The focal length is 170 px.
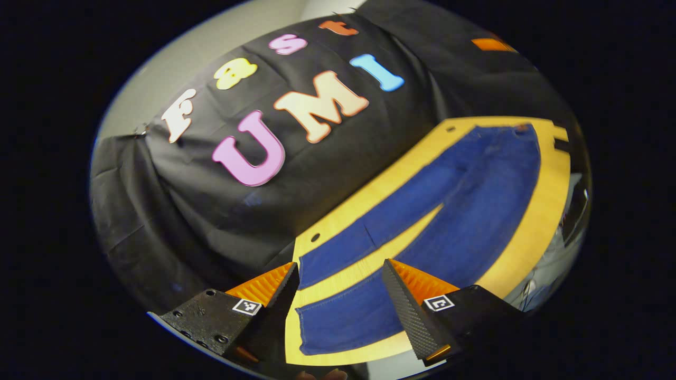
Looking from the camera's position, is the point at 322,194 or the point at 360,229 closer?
the point at 360,229

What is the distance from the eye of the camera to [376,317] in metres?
0.225

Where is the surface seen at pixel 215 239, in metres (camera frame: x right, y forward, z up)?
(-0.662, 0.715, -0.285)

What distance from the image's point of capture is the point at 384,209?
0.540 metres

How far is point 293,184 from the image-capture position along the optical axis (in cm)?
71.9

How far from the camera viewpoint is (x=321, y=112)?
63.5 centimetres

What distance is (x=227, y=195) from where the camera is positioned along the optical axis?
672 millimetres

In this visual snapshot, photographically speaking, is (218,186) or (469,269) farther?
(218,186)

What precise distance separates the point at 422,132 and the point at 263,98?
79.4cm

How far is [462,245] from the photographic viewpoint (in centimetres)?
24.0

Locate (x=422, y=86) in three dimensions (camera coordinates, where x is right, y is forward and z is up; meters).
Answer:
(0.467, 0.664, 0.669)

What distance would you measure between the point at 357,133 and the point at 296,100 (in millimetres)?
316

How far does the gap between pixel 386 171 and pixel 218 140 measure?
0.811 metres

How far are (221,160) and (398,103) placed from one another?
0.883 metres

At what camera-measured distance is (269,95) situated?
0.573 metres

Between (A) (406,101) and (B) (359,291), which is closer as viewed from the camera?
(B) (359,291)

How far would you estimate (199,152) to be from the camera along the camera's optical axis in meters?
0.577

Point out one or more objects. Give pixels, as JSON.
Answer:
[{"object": "yellow wooden table", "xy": [533, 232]}]
